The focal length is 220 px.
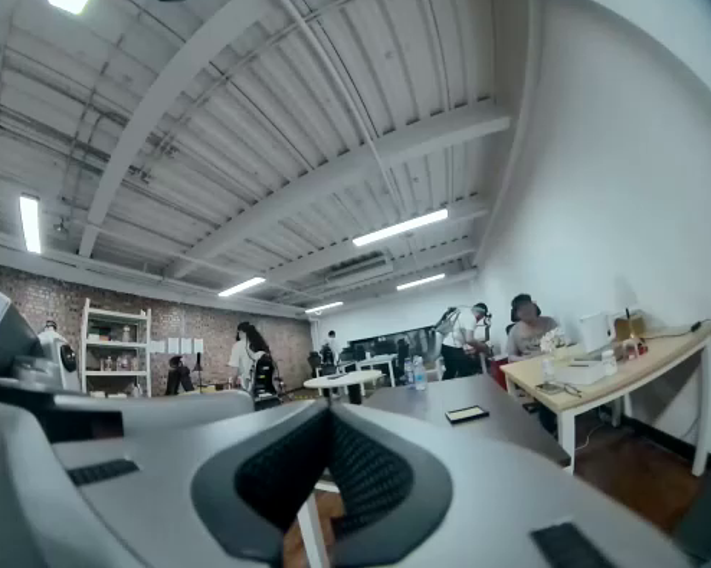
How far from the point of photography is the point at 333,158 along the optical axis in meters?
2.216

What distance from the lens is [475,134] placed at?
5.847ft

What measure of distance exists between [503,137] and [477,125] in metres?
0.617

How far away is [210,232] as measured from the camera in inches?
114.40

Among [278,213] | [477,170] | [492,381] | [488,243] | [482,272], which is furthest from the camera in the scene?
[482,272]

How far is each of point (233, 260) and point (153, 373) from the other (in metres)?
2.677

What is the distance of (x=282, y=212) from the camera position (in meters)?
2.426

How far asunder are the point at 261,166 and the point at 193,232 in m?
1.713

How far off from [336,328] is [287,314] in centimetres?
143.0

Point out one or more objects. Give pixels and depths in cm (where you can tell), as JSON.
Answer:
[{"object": "dark phone", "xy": [465, 416], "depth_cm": 75.4}, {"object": "small clear bottle", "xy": [416, 373]}]

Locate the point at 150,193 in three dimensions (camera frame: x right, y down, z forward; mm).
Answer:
(-2463, -1138, 1844)

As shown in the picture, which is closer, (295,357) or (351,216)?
(351,216)

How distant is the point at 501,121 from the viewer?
1633 mm

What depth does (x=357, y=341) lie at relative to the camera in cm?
596.6

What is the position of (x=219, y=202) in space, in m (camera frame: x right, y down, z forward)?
(-1.752, -1.090, 2.395)

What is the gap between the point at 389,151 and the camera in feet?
6.454

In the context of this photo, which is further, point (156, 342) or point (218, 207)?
point (156, 342)

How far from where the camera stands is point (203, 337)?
3974 millimetres
